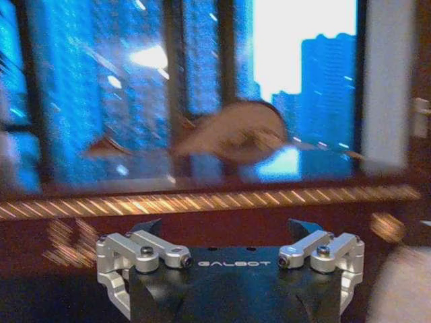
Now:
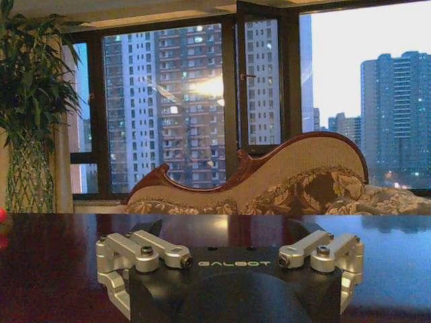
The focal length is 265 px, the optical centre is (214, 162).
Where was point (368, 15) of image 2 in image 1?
out of view
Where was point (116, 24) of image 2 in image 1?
out of view
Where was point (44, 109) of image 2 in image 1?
out of view
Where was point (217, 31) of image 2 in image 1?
out of view
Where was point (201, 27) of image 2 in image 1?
out of view
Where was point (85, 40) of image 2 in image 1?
out of view
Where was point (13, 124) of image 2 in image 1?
out of view
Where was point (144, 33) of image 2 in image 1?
out of view
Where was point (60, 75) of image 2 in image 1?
out of view
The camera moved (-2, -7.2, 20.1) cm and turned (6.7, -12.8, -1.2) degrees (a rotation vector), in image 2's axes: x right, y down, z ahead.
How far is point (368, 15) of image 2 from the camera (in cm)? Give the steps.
Same point in image 1: out of view, so can't triangulate
Depth by eye: about 231.3 cm
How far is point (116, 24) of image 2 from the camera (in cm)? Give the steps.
Same point in image 1: out of view, so can't triangulate
Depth by eye: about 253.4 cm
